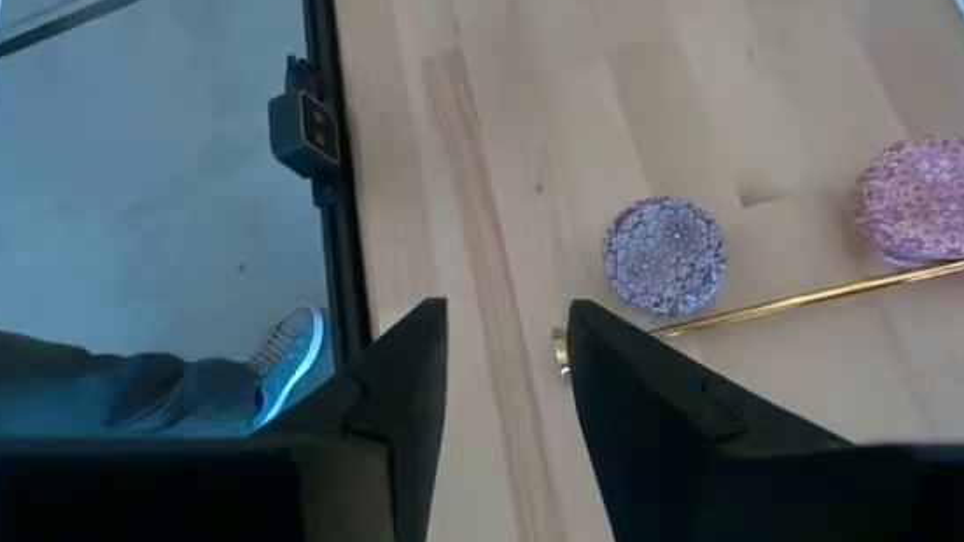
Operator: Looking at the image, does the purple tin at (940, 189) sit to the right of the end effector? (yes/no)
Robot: Yes.
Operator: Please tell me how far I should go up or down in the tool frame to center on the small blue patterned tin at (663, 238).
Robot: 2.1 inches down.
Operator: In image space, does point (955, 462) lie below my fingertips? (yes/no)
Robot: Yes.
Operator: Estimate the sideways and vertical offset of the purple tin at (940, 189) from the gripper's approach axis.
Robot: 8.5 inches right, 0.8 inches down.
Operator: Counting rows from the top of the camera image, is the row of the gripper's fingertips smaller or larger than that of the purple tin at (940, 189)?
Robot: Larger.
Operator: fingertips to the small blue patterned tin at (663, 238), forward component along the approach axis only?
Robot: Approx. 7.1 inches.
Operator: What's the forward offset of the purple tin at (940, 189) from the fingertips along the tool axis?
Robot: Approx. 6.3 inches.
